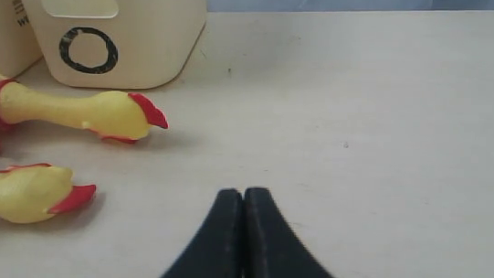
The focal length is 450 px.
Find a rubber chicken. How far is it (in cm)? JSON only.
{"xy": [20, 193], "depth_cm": 34.1}
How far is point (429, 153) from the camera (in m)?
0.40
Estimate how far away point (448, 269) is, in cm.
30.4
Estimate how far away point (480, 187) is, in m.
0.36
